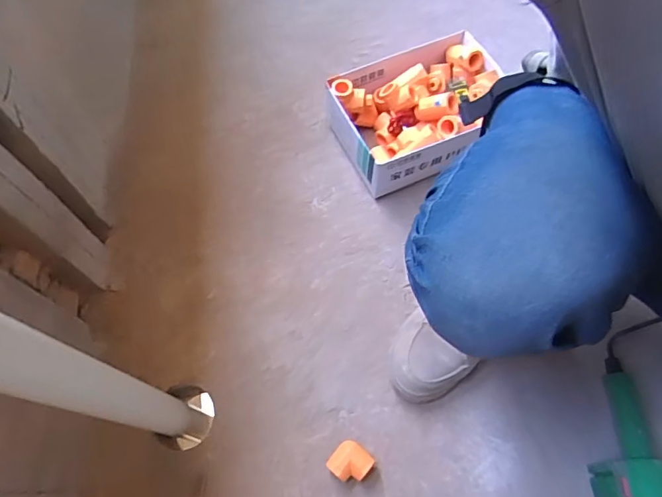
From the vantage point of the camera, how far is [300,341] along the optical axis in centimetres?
74.7

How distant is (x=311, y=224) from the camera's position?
832 millimetres

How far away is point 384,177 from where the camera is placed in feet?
2.576

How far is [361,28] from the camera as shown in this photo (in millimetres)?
992

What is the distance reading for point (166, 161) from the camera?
862 mm

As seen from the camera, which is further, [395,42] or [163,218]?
[395,42]

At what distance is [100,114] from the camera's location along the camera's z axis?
0.809 metres

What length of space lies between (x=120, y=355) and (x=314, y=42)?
0.690m

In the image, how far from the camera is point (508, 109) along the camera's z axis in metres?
0.448

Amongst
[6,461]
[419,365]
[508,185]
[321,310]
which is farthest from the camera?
[321,310]

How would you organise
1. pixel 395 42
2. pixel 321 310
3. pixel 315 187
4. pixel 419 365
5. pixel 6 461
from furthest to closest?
pixel 395 42 → pixel 315 187 → pixel 321 310 → pixel 419 365 → pixel 6 461

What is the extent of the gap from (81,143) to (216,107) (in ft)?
0.875

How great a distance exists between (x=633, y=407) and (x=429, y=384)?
25.2cm

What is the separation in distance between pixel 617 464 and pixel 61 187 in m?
0.820

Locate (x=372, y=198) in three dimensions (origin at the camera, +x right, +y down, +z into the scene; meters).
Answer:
(0.072, -0.087, 0.845)

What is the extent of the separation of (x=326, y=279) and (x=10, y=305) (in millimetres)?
429

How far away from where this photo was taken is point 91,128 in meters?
0.786

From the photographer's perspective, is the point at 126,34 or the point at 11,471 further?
the point at 126,34

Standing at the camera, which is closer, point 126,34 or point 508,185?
point 508,185

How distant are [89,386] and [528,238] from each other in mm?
399

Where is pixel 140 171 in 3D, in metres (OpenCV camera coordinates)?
(-0.328, -0.133, 0.838)

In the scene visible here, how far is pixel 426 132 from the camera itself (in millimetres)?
787

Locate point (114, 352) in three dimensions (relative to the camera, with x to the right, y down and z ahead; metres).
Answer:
(-0.330, 0.159, 0.744)
